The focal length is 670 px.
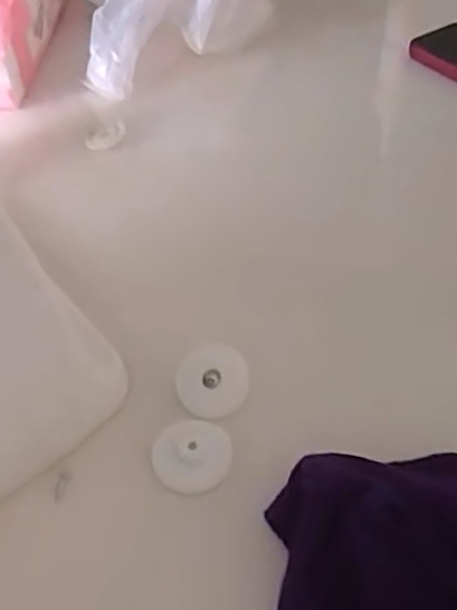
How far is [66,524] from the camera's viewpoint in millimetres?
300

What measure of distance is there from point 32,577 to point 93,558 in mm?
26

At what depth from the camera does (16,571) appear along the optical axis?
292mm

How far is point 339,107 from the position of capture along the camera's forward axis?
59.0 centimetres

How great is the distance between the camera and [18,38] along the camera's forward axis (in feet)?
1.699

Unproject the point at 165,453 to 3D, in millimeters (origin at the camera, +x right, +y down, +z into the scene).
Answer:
(-29, 67, 312)

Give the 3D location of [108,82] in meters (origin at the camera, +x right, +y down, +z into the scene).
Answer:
(-0.096, -0.178, 0.519)

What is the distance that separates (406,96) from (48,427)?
16.56 inches

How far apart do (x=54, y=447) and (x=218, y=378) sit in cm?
8.3

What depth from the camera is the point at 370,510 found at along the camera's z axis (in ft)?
0.869

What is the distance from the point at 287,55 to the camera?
58.5 centimetres

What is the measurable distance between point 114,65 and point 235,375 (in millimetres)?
304

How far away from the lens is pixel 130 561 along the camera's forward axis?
0.954 ft

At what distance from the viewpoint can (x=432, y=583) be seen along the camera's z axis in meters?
0.248

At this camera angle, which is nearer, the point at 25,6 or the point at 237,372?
the point at 237,372

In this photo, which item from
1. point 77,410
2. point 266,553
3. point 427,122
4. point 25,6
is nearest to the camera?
point 266,553

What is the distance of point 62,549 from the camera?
295 mm

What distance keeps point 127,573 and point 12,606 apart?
48mm

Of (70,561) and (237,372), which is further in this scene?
(237,372)

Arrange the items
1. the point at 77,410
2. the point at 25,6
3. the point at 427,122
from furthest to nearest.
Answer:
the point at 427,122
the point at 25,6
the point at 77,410

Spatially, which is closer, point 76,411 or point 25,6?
point 76,411

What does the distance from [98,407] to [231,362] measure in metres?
0.068

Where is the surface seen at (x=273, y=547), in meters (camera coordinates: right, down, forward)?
(0.019, 0.100, 0.288)
